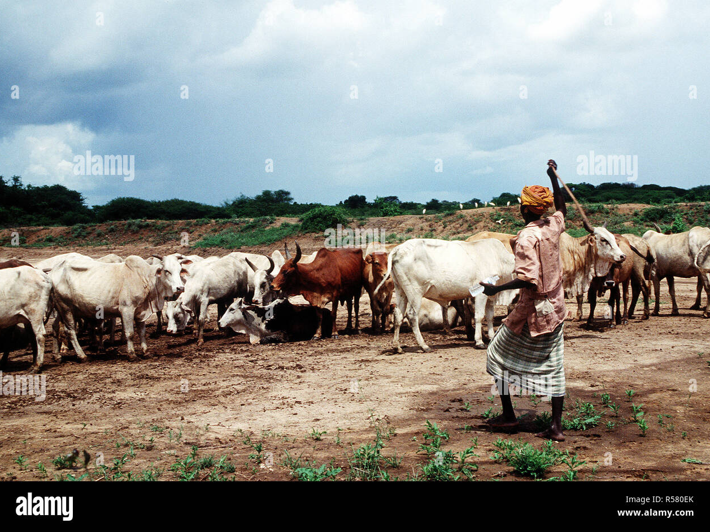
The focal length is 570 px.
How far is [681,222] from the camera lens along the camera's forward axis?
1103 inches

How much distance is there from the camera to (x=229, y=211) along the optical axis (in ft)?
187

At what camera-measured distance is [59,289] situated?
10.2 meters

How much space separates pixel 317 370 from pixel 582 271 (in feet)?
19.9

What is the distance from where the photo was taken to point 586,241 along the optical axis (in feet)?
37.7

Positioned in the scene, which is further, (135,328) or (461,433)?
(135,328)

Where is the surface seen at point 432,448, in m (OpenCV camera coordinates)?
(0.66, 1.57, 4.88)

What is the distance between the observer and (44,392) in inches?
314

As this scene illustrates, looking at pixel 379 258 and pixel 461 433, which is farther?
pixel 379 258

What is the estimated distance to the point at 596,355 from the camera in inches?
350

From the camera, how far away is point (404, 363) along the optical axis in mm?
9000

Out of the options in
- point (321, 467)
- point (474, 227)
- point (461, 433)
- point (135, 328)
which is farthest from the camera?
point (474, 227)

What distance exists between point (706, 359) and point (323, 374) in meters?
5.57

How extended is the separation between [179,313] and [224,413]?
646cm

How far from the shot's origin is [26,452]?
5444 millimetres

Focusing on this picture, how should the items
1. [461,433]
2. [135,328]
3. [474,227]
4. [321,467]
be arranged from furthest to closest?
[474,227] → [135,328] → [461,433] → [321,467]

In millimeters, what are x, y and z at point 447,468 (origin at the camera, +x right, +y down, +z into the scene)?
(692, 1525, 4270)

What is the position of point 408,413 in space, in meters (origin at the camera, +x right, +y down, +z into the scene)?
(0.58, 1.62, 6.23)

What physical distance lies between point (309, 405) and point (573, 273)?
700 cm

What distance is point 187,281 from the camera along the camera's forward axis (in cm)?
1262

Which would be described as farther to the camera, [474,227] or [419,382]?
[474,227]

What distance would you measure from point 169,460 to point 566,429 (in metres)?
3.65

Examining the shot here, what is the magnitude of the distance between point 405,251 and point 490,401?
13.1 feet
